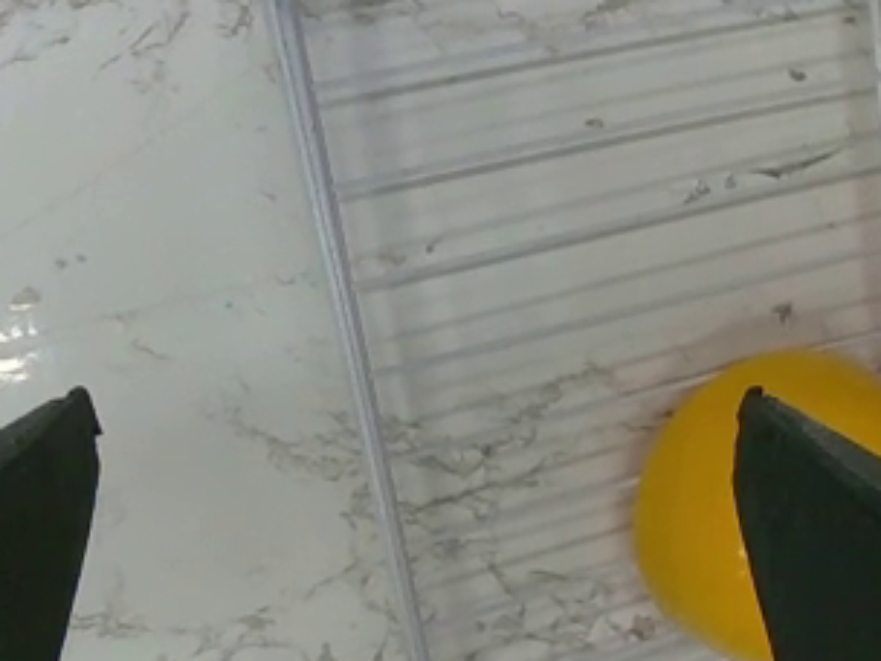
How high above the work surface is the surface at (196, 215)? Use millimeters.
0 millimeters

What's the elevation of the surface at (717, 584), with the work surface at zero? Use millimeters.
61 millimeters

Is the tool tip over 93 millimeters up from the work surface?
yes

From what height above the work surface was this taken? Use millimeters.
358 millimeters

